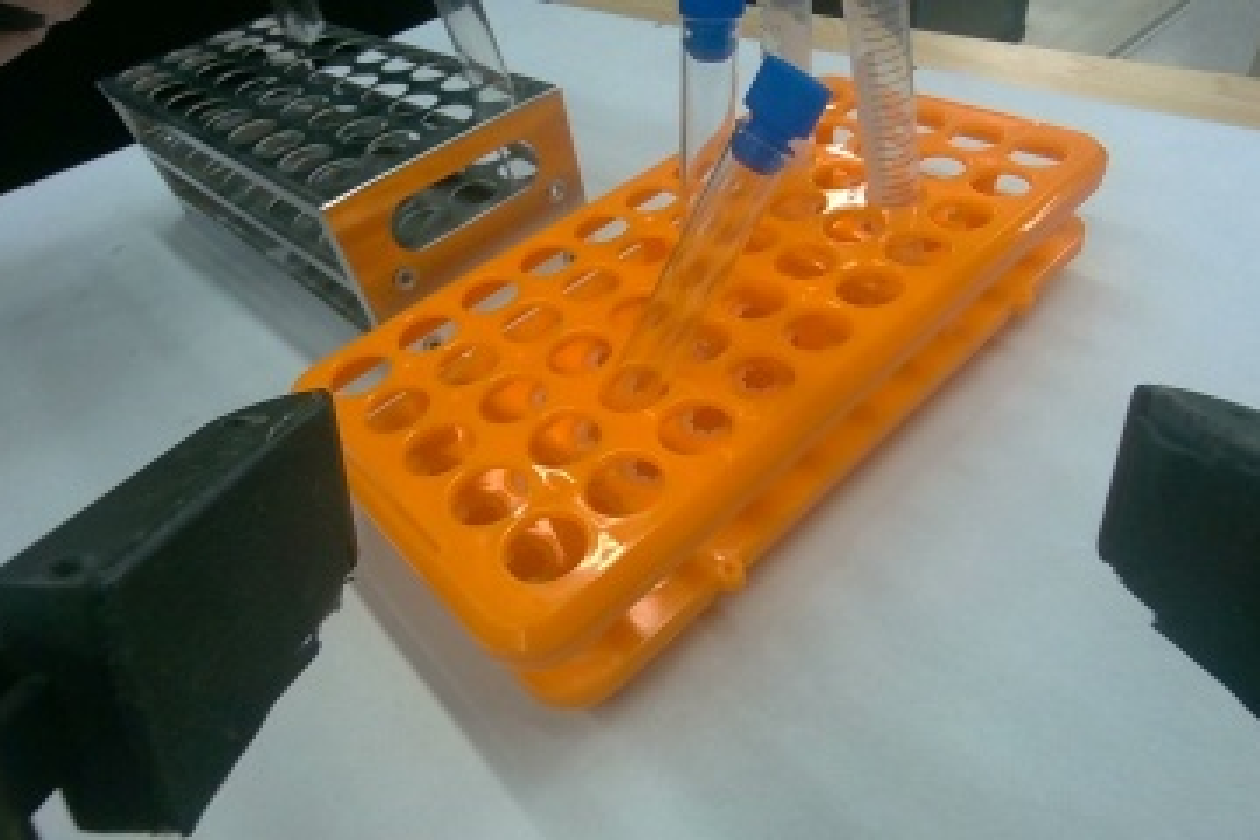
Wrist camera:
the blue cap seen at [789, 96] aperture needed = 1.4 centimetres
